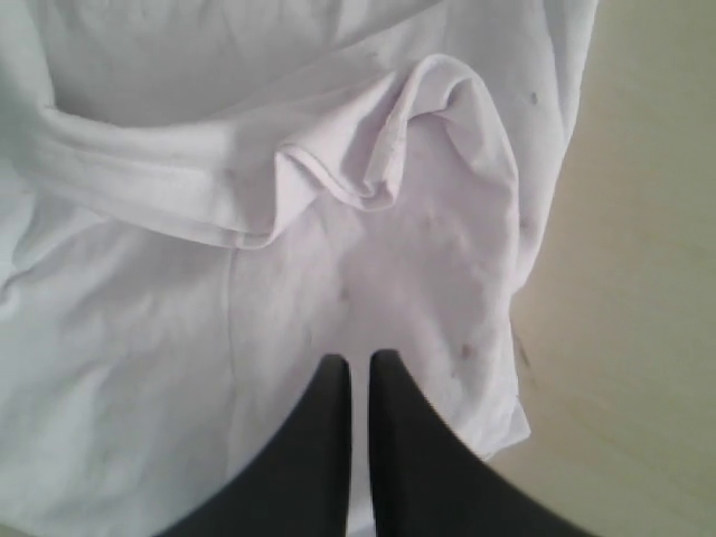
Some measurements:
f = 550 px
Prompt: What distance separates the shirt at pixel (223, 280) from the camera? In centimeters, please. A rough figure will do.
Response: 21cm

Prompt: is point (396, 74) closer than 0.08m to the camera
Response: No

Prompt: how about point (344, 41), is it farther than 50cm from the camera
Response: No

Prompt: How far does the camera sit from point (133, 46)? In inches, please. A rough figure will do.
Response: 10in

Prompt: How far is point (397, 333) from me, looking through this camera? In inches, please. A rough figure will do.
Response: 7in

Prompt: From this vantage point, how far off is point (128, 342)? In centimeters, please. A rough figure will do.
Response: 22cm

